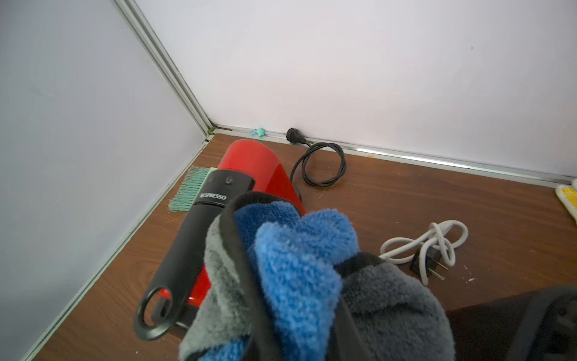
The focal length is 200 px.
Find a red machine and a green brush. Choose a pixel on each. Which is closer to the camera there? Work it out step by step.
Red machine: pixel (249, 169), depth ≈ 24.6 cm
Green brush: pixel (197, 173), depth ≈ 56.4 cm
Comparison: 24.6 < 56.4
Closer to the camera: red machine
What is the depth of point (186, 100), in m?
0.589
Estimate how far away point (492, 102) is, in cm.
31.9
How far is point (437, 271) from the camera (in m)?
0.315
